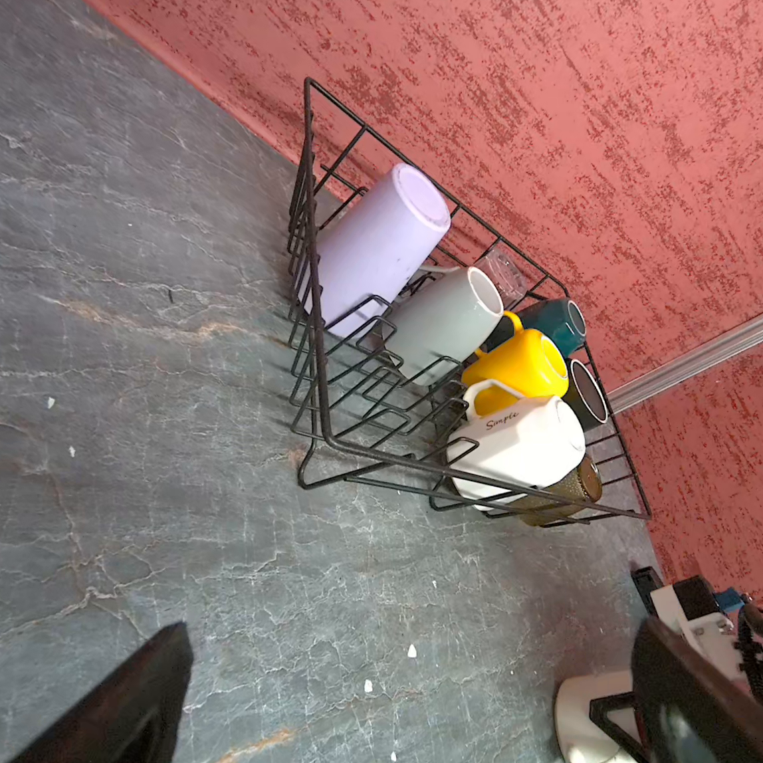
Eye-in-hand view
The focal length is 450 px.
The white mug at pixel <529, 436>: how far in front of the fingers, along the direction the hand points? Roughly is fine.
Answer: 27 centimetres.
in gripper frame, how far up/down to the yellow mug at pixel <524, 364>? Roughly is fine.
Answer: 10 centimetres down.
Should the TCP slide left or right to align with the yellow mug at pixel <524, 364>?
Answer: Right.
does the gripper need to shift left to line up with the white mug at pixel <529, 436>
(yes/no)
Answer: No.
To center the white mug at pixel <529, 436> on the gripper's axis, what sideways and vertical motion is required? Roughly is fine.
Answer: 11 centimetres right and 12 centimetres down.
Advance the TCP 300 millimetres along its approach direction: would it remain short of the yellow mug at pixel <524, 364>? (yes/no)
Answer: Yes.
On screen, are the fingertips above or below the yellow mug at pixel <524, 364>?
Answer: Below.
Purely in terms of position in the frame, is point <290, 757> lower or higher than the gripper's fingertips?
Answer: Lower.
